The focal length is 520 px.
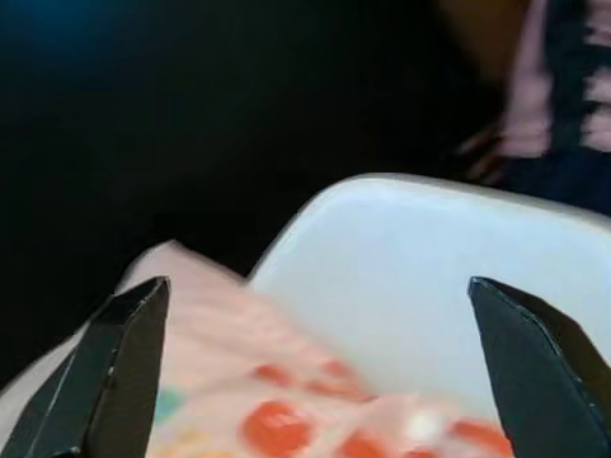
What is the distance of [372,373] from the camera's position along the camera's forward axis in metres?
0.365

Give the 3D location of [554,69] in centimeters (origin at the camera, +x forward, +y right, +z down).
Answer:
(46.5, 21.8, -14.1)

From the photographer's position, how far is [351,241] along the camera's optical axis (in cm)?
40.0

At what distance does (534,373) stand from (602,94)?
1.396 feet

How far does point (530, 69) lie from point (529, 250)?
21.8 centimetres

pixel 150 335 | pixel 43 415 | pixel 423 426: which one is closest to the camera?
pixel 43 415

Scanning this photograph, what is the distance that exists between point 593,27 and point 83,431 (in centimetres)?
50.0

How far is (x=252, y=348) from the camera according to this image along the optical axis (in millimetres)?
367

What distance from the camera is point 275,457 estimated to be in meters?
0.286

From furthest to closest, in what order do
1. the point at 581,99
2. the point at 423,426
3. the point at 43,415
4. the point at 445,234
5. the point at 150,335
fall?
the point at 581,99, the point at 445,234, the point at 423,426, the point at 150,335, the point at 43,415

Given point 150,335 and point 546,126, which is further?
point 546,126

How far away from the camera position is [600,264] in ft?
1.078

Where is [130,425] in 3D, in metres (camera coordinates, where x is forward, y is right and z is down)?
(0.082, -0.028, 0.032)

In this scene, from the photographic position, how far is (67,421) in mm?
68

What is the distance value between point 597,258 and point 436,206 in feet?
0.351

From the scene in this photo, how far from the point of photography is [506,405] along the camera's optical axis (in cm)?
10.0

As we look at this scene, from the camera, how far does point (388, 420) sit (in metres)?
0.306

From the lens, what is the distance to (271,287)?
0.414m

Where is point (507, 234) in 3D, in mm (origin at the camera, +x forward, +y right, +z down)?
(358, 136, 3)

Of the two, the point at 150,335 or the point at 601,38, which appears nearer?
the point at 150,335

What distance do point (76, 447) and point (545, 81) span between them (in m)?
0.502

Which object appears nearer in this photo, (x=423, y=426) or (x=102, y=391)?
(x=102, y=391)

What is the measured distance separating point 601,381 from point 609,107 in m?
0.427
